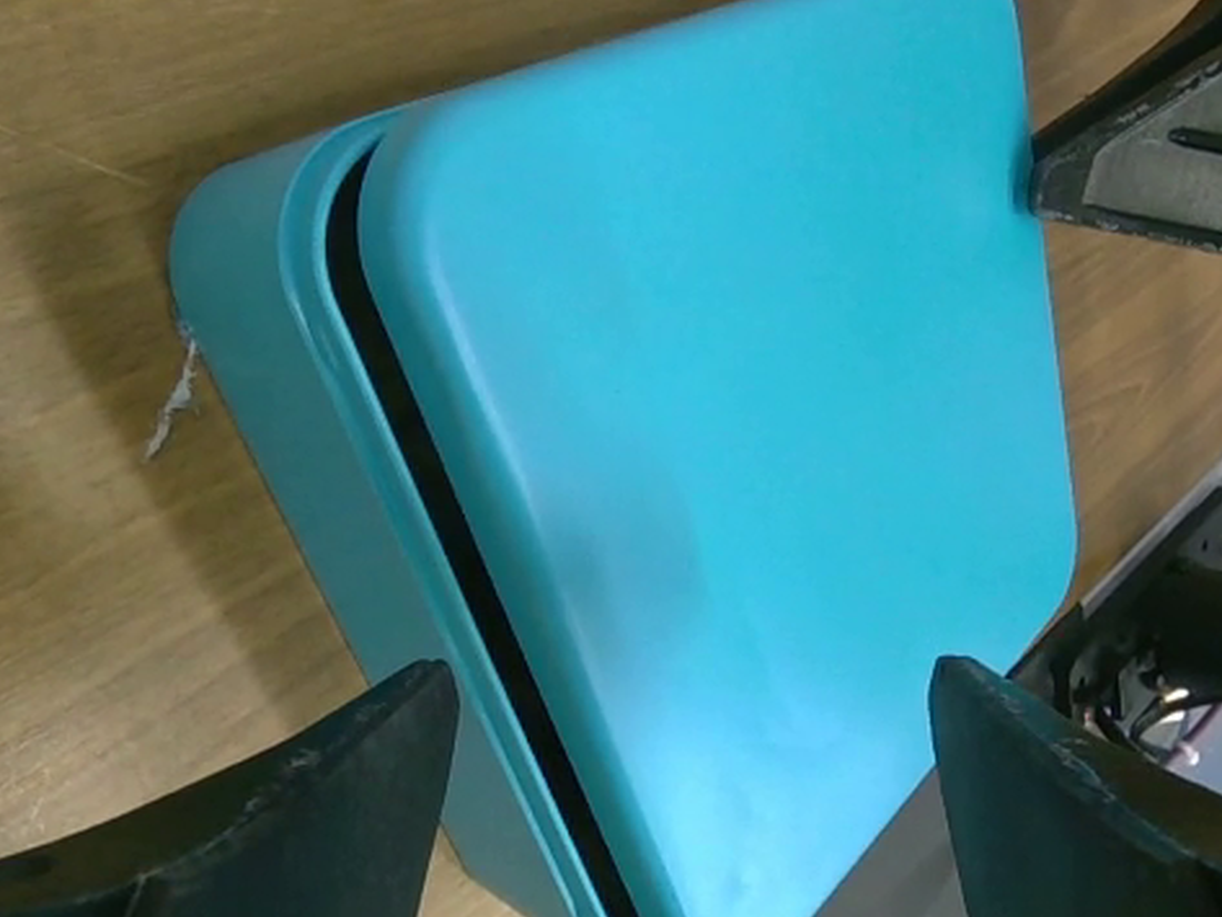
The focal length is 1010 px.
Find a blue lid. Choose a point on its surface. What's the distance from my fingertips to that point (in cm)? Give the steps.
Where the fingertips would meet: at (688, 683), depth ≈ 14.9 cm
Blue lid: at (706, 269), depth ≈ 18.1 cm
Ahead = object depth − fingertip depth = 18.1 − 14.9 = 3.2 cm
Right of the fingertips ≈ 0.3 cm
Down from the fingertips ≈ -7.0 cm
Straight-line distance = √(ahead² + right² + down²) = √(3.2² + 0.3² + (-7.0)²) = 7.7 cm
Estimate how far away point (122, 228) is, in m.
0.176
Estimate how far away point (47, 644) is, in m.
0.178
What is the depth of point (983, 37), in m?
0.232
